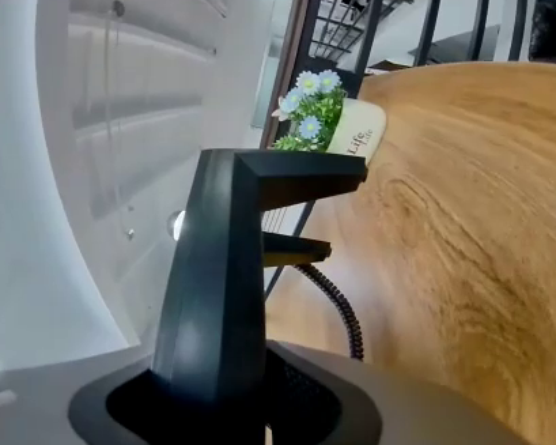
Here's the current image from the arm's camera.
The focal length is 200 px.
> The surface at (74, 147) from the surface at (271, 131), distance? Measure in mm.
roughly 1237 millimeters
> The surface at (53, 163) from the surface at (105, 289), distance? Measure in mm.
roughly 1313 millimeters
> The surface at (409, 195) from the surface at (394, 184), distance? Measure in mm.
roughly 43 millimeters
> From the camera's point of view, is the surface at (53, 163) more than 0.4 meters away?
Yes
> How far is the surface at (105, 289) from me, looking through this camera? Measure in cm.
I'd estimate 144.3 centimeters.
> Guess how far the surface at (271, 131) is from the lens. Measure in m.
0.651 meters, roughly.
